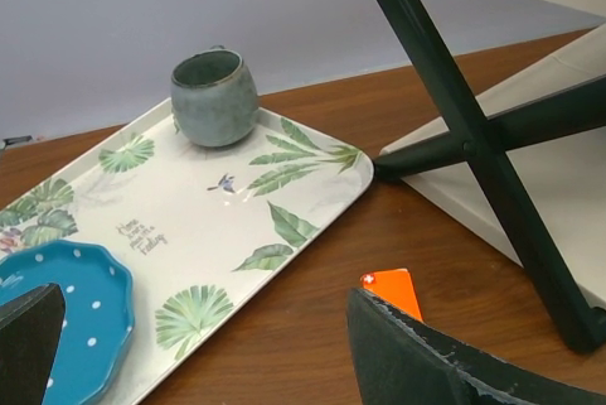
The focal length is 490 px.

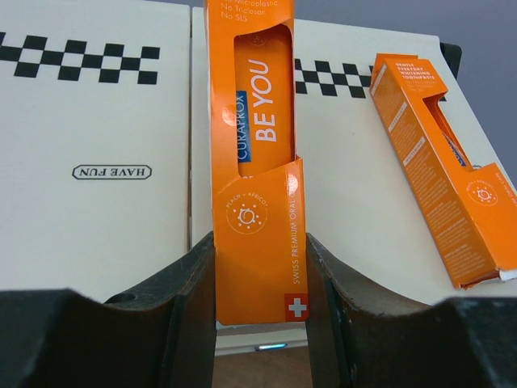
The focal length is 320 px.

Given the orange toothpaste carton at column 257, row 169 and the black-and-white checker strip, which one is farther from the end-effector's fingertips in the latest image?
The black-and-white checker strip
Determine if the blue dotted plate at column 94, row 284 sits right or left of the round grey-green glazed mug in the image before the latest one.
Left
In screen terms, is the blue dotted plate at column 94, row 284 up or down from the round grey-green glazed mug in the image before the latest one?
Down
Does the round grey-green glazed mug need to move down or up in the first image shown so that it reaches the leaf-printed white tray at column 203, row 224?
Down
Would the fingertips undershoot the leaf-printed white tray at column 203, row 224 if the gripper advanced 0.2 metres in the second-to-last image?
Yes
